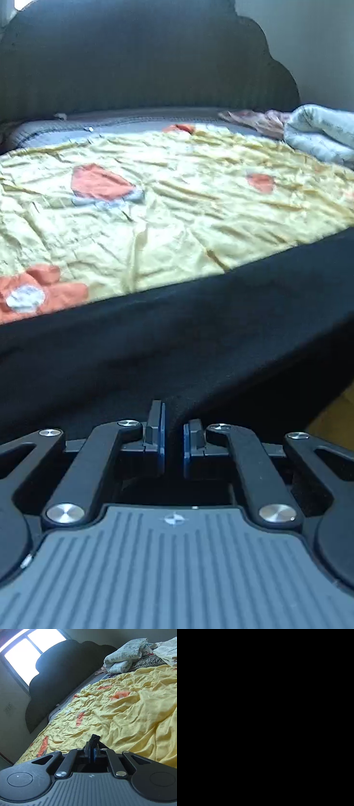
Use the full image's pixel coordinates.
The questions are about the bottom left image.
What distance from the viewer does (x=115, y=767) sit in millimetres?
61

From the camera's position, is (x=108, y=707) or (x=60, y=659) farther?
(x=60, y=659)

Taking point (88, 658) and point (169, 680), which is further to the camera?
point (88, 658)

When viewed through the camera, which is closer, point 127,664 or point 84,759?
point 84,759

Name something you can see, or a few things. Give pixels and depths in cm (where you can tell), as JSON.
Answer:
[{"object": "striped cloth", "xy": [147, 661], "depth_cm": 44.9}, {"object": "window", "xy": [24, 656]}]

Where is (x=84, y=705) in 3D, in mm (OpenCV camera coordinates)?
(-17, -56, 482)

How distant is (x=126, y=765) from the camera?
0.228 feet

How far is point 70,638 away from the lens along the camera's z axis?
1305 mm

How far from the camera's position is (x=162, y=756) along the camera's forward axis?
0.11 m

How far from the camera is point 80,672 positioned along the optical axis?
1.43m

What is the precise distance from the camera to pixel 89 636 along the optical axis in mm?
1386

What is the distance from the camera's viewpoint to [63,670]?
4.438 ft

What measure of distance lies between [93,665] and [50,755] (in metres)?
1.64

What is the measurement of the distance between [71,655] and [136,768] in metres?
1.63

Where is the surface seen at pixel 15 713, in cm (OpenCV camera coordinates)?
(-112.1, -7.0, 127.0)

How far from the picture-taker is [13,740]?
1311 mm

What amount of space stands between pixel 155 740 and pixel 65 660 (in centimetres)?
154.5

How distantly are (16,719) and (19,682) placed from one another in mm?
567
